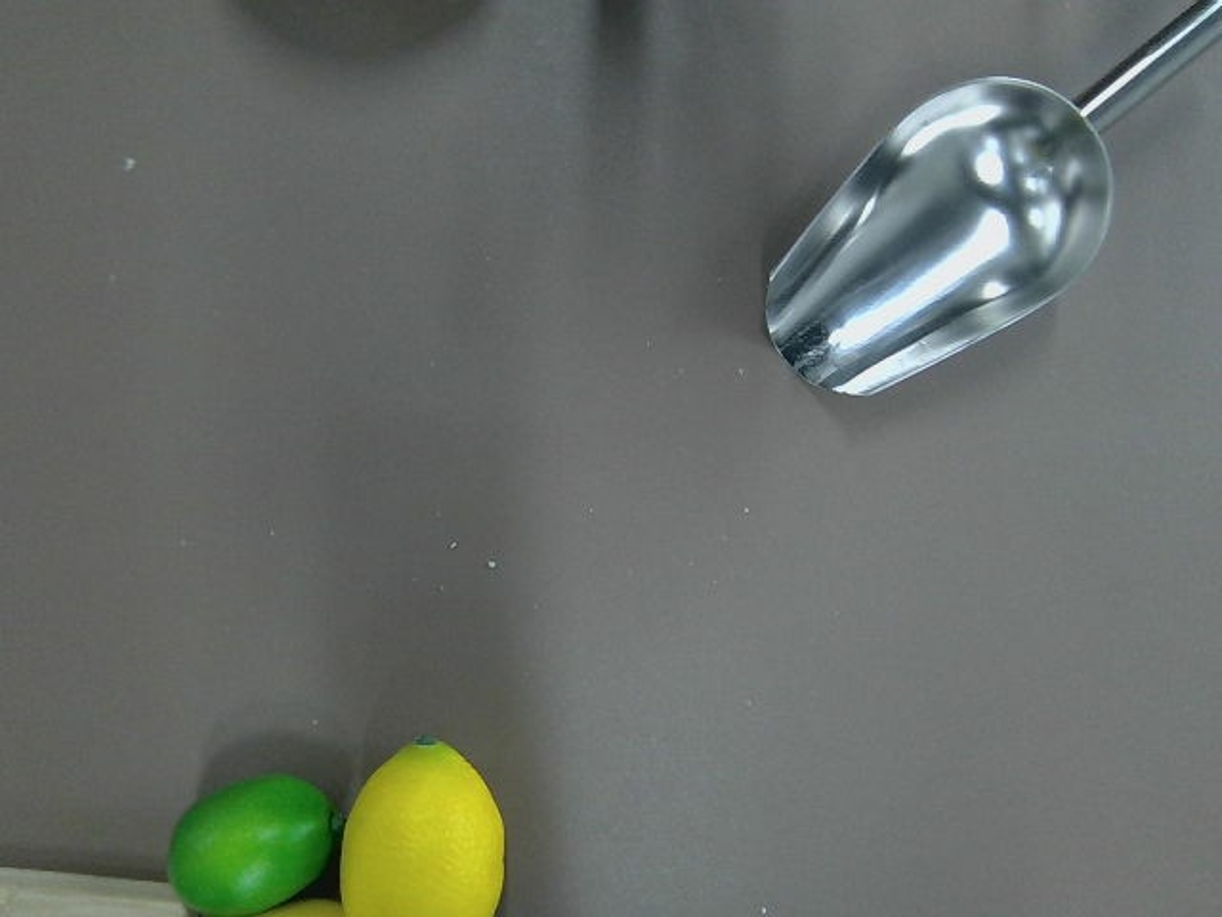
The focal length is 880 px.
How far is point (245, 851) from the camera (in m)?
0.356
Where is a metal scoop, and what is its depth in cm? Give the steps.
Location: (969, 218)
Opposite edges: (950, 88), (1063, 290)
Size in pixels = sqrt((1063 - 950)**2 + (290 - 88)**2) = 231 px
Actual size ~ 9.8 cm
Distance from the camera = focal length * actual size / size in pixels = 880 * 9.8 / 231 = 37.3 cm
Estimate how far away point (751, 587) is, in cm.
40.2
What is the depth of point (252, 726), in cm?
40.1
